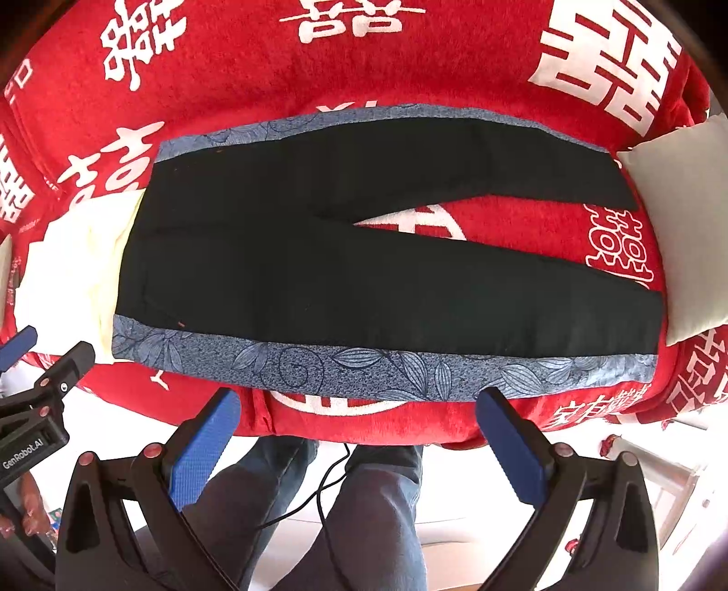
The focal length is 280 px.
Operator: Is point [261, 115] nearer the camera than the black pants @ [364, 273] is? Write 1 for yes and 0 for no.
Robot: 0
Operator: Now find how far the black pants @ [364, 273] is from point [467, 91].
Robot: They're about 34.9 centimeters apart.
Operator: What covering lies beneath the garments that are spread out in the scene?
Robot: The garments lie on a red cloth bearing white Chinese-style characters.
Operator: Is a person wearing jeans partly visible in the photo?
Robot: Yes, the legs of a person wearing jeans are visible at the bottom of the photo.
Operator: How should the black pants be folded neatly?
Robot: Lay one leg over the other, smooth, then fold lengthwise in half from hem to waist.
